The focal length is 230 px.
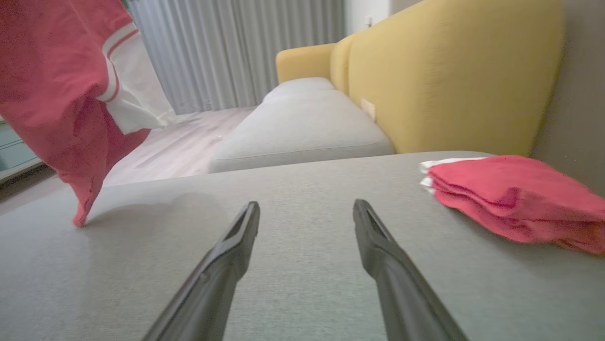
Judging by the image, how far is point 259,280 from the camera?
217mm

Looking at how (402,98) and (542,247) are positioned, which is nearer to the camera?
(542,247)

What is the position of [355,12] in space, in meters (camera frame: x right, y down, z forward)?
(0.580, -1.954, 2.529)

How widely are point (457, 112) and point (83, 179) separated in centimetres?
69.3

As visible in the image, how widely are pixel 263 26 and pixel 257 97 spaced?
0.972 m

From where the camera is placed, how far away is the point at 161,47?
3.381 meters

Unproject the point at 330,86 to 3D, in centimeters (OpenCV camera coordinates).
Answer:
(21.7, -80.2, 181.3)

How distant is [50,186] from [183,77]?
2629 millimetres

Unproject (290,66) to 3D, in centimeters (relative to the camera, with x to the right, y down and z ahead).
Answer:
(-14.4, -142.7, 268.7)

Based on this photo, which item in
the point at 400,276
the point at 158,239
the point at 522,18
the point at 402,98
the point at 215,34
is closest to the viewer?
the point at 400,276

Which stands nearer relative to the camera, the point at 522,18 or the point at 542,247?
the point at 542,247

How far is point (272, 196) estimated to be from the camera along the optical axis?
341 mm

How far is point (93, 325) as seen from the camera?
0.196m

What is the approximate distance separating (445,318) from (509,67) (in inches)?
25.34

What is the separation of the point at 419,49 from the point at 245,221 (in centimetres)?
61.9

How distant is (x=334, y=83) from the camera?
2.071 metres

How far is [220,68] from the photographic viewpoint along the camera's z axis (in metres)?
3.509

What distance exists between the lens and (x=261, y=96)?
3.703m

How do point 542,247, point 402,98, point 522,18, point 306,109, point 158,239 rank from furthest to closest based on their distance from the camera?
point 306,109
point 402,98
point 522,18
point 158,239
point 542,247

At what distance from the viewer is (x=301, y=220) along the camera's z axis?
284mm

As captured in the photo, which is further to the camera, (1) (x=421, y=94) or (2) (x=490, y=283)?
(1) (x=421, y=94)

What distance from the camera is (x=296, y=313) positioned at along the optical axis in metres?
0.188

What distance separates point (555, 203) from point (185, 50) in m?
4.298
